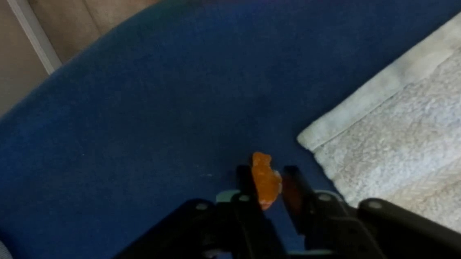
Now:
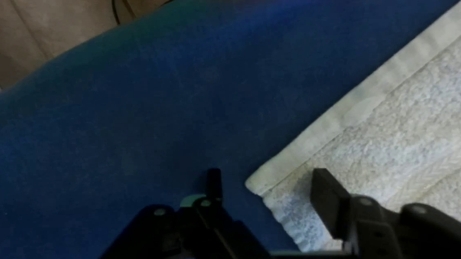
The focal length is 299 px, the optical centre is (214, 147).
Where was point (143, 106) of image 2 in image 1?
[204, 60]
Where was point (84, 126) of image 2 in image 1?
[152, 78]
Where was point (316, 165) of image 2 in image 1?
[372, 123]
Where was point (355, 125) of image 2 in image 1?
[416, 82]
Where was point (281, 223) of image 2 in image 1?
[332, 180]
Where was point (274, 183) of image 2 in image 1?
[327, 139]
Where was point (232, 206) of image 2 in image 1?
[283, 160]
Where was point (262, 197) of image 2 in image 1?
[313, 153]
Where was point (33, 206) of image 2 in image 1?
[105, 149]
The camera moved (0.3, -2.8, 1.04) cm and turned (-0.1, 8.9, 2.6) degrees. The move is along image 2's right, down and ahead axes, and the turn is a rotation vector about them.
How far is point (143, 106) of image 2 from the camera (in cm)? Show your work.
Same point in image 1: (204, 60)
Lens distortion: small
With the camera's turn undone = (204, 60) rotated by (0.1, -8.9, -2.6) degrees = (153, 59)
Shift in y = 59 - 106 = -47 px
Pixels from centre = 59 - 147 = -88 px
Depth = (focal length · move down - pixels from centre · move ahead) / shift = (299 · (-2.8) - (-88) · 1.04) / (-47) = (-837.2 - (-91.52)) / (-47) = -745.68 / (-47) = 15.9 cm
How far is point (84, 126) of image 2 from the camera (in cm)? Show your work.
Same point in image 1: (152, 78)
Lens distortion: small
With the camera's turn undone = (152, 78) rotated by (0.1, -8.9, -2.6) degrees = (98, 78)
Shift in y = 78 - 126 = -48 px
Pixels from centre = 78 - 147 = -69 px
Depth = (focal length · move down - pixels from centre · move ahead) / shift = (299 · (-2.8) - (-69) · 1.04) / (-48) = (-837.2 - (-71.76)) / (-48) = -765.44 / (-48) = 15.9 cm
